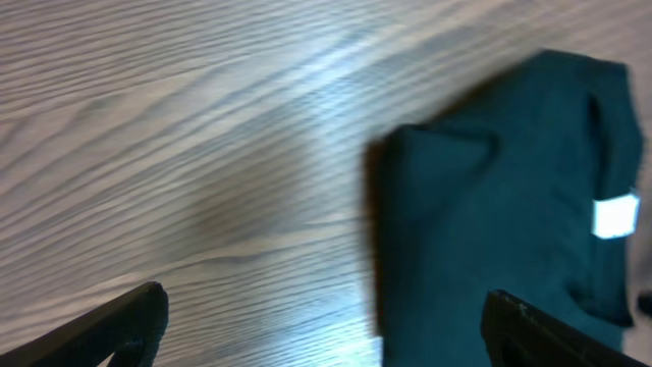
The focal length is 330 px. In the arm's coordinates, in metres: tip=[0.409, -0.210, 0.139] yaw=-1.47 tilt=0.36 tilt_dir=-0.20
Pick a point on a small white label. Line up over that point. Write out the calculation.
Small white label: pixel (614, 210)
Where the gripper would land: (303, 209)
Error right in the picture ≈ 0.234 m
Error up in the picture ≈ -0.001 m
Picture right, in the arm's axes = (cos(yaw), sin(yaw)) = (cos(-1.47), sin(-1.47)) = (0.101, -0.995)
Picture up, in the arm's axes = (-sin(yaw), cos(yaw)) = (0.995, 0.101)
Move = error right × picture right + error up × picture up = 0.234 × (0.101, -0.995) + (-0.001) × (0.995, 0.101) = (0.023, -0.233) m
New position = tip + move = (0.409, -0.210) + (0.023, -0.233) = (0.432, -0.443) m
Length of the move = √(0.023² + (-0.233)²) = 0.234 m
Lined up to begin with (within 0.02 m)? 0.234 ≥ 0.02, so no
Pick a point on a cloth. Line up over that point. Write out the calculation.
Cloth: pixel (494, 176)
Where the gripper would land: (303, 209)
Error right in the picture ≈ 0.129 m
Error up in the picture ≈ 0.026 m
Picture right, in the arm's axes = (cos(yaw), sin(yaw)) = (cos(-1.47), sin(-1.47)) = (0.101, -0.995)
Picture up, in the arm's axes = (-sin(yaw), cos(yaw)) = (0.995, 0.101)
Move = error right × picture right + error up × picture up = 0.129 × (0.101, -0.995) + 0.026 × (0.995, 0.101) = (0.039, -0.126) m
New position = tip + move = (0.409, -0.210) + (0.039, -0.126) = (0.448, -0.336) m
Length of the move = √(0.039² + (-0.126)²) = 0.132 m
Lined up to begin with (within 0.02 m)? 0.132 ≥ 0.02, so no
